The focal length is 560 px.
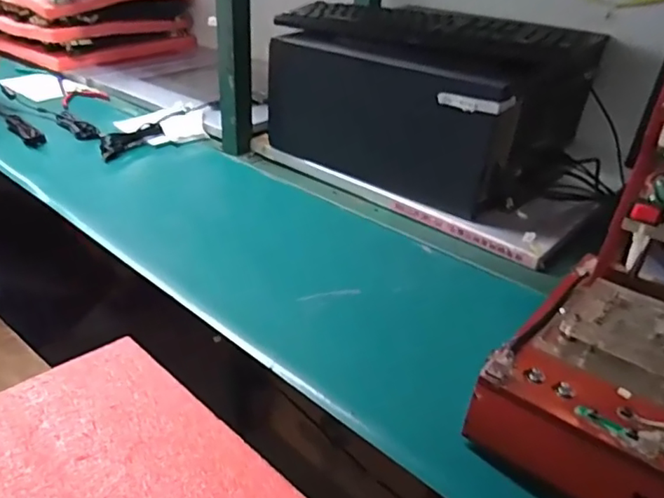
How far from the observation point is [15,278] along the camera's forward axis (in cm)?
115.9

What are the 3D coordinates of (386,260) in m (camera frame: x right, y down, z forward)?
(0.066, 0.016, 0.724)

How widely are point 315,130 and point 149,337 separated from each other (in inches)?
26.85

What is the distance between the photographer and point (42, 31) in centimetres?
135.9

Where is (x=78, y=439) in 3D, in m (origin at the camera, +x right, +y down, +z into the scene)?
(-0.250, 0.188, 0.519)

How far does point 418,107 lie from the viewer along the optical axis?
2.522ft

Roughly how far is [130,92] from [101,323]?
0.550m

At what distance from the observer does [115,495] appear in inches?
18.69

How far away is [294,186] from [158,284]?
30.0 centimetres

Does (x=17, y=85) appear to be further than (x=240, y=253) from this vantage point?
Yes

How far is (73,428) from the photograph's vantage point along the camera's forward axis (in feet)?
1.736

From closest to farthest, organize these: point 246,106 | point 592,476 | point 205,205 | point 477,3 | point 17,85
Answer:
1. point 592,476
2. point 205,205
3. point 246,106
4. point 477,3
5. point 17,85

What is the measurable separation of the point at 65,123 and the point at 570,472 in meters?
1.044

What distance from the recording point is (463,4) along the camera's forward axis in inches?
44.07

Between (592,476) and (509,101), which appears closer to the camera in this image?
(592,476)

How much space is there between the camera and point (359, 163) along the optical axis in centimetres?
88.0

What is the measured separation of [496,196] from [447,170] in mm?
89

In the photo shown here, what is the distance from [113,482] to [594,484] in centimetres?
39.5

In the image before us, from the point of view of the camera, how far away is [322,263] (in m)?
0.733

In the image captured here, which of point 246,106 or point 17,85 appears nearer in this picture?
point 246,106

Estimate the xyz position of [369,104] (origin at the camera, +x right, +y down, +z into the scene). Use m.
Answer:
(0.050, -0.207, 0.823)

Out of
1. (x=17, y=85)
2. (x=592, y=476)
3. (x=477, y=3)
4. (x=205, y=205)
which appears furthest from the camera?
(x=17, y=85)

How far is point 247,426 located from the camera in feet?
4.208
